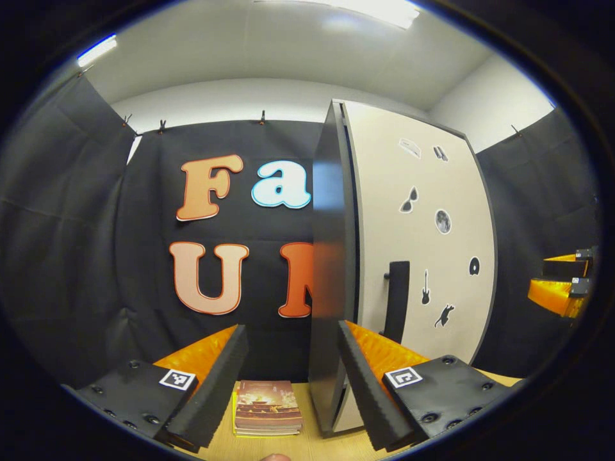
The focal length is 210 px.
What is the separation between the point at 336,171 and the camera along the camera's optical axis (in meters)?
0.363

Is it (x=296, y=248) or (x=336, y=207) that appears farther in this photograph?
(x=296, y=248)

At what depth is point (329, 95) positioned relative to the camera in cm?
149.2

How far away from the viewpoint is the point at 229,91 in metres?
1.277

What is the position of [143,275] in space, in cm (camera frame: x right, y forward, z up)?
(-62.4, 58.5, -19.7)

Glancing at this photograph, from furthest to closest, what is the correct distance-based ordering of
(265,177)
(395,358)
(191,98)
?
(191,98)
(265,177)
(395,358)

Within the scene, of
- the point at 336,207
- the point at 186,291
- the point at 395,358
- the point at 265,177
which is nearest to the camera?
the point at 395,358

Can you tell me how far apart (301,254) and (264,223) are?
0.180 m

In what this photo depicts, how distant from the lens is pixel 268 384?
1.607 feet

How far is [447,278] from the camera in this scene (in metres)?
0.279

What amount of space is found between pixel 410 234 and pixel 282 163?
0.662 meters

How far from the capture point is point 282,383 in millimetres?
505

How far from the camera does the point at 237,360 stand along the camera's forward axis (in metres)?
0.101

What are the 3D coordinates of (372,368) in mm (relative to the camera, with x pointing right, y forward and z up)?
(35, 78, -78)

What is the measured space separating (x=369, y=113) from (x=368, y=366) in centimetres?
43.2

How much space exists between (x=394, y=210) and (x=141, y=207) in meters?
0.872

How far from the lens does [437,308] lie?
0.878 ft

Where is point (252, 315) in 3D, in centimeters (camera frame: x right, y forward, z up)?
(-18.5, 63.7, -33.8)

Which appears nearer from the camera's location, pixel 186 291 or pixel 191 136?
pixel 186 291

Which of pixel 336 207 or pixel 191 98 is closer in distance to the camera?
pixel 336 207

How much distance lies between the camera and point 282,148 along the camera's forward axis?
2.718ft

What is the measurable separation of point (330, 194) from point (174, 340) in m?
0.842

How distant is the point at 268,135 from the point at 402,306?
91.3 cm
